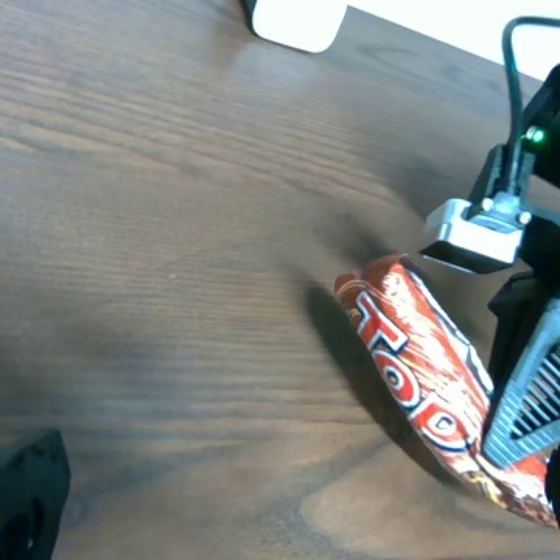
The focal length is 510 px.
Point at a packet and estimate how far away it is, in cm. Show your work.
Location: (416, 357)
Edges: (365, 268), (530, 519)
Span in pixels = sqrt((530 - 365)^2 + (519 - 268)^2) = 300 px
Real span ≈ 15.1 cm
Distance = focal length * real span / span in pixels = 510 * 15.1 / 300 = 25.7 cm
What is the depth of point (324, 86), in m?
0.482
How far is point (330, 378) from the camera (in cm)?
29.6
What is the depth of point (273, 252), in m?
0.330
